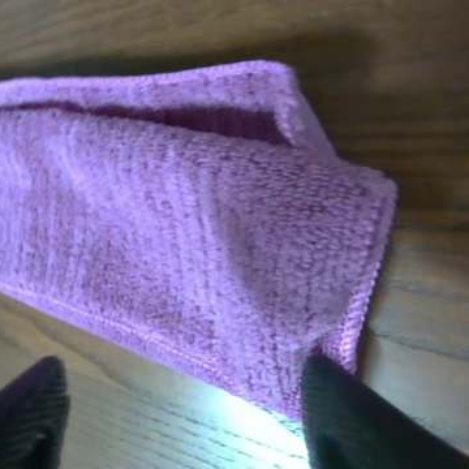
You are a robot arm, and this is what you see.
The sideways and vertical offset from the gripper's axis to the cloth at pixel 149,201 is 1.0 centimeters left and 2.1 centimeters up.
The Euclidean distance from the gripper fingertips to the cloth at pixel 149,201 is 6.8 centimeters.
